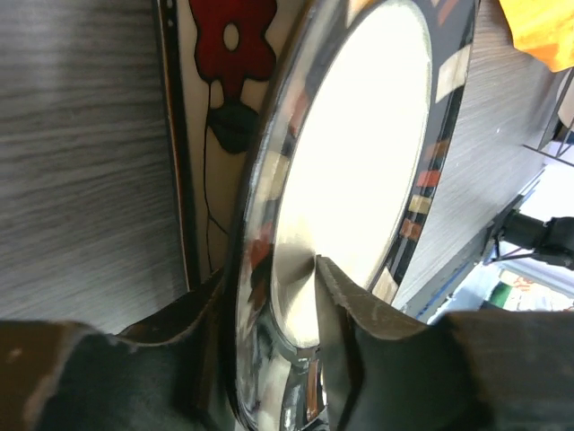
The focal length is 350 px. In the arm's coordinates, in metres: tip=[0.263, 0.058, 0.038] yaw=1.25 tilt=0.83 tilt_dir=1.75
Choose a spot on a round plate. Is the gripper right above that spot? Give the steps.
Round plate: at (345, 161)
Where the gripper would land: (279, 260)
Gap right in the picture ≈ 0.036 m
Gap up in the picture ≈ 0.036 m
Picture right, in the arm's axes = (cos(yaw), sin(yaw)) = (cos(1.25), sin(1.25)) = (0.315, 0.949)
Picture up, in the arm's axes = (-sin(yaw), cos(yaw)) = (-0.949, 0.315)
Move = gap right · picture right + gap up · picture up = 0.036 · (0.315, 0.949) + 0.036 · (-0.949, 0.315) = (-0.023, 0.046) m
Goal = tip + move = (0.263, 0.058) + (-0.023, 0.046) = (0.240, 0.104) m
Length of the move = √((-0.023)² + 0.046²) = 0.051 m
Lined up (within 0.02 m)? 0.051 ≥ 0.02, so no
